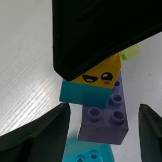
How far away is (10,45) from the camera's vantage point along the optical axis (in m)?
0.278

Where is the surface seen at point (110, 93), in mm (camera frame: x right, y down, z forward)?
(19, 8, 129)

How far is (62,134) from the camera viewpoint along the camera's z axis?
0.439 ft

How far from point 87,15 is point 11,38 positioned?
0.209 metres

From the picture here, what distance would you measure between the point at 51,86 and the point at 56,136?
6.58 inches

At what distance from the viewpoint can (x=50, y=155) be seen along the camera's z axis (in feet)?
0.358

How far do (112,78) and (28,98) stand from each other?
185mm

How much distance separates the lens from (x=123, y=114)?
5.21 inches

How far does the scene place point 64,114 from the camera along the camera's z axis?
0.454ft

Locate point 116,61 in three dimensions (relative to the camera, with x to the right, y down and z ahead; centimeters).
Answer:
(2.1, -1.1, 11.7)

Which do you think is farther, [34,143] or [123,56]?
[123,56]

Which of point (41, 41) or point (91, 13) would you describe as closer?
point (91, 13)

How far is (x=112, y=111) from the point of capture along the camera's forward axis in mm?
135

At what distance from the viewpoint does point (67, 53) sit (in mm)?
107

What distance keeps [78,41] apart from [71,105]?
0.194 metres

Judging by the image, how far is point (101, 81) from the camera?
123 mm

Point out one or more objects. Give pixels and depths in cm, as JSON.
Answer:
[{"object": "cyan brick", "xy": [81, 93], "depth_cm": 13.1}, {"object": "purple brick", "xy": [105, 118], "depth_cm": 13.2}]

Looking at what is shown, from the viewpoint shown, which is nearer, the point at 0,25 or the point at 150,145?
the point at 150,145
